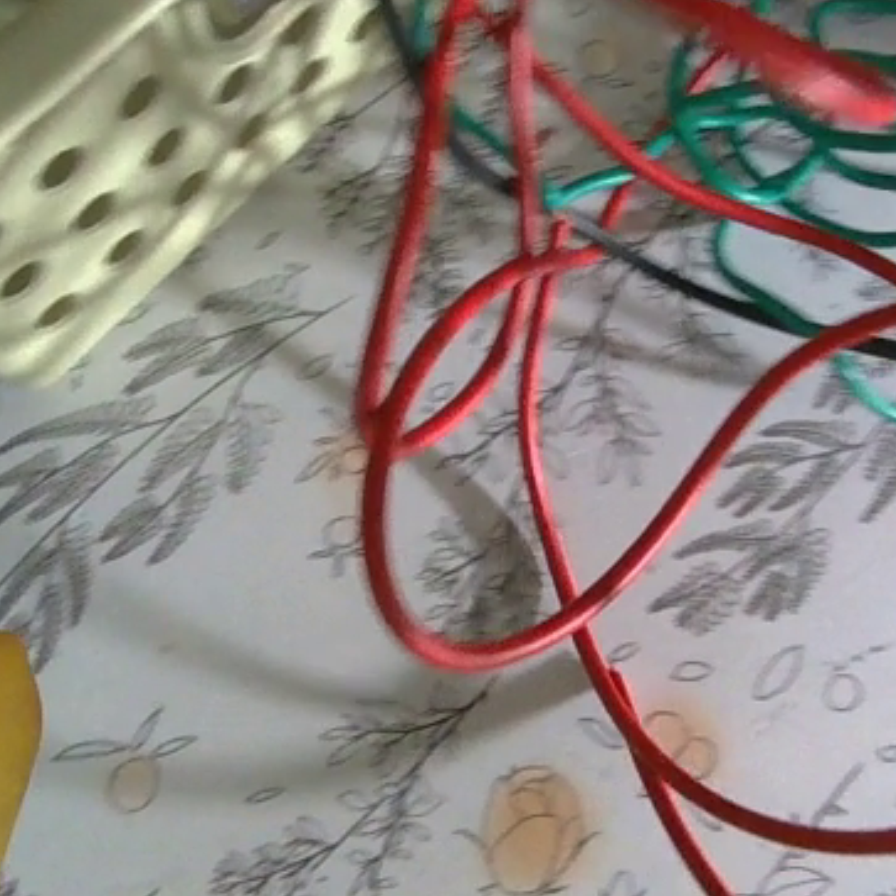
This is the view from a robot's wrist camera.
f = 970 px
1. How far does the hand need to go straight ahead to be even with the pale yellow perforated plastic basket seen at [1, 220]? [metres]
Roughly 0.050 m.
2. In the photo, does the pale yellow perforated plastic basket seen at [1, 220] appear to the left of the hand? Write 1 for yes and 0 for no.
1
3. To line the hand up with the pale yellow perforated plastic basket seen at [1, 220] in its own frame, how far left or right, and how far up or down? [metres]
Left 0.064 m, then up 0.028 m.
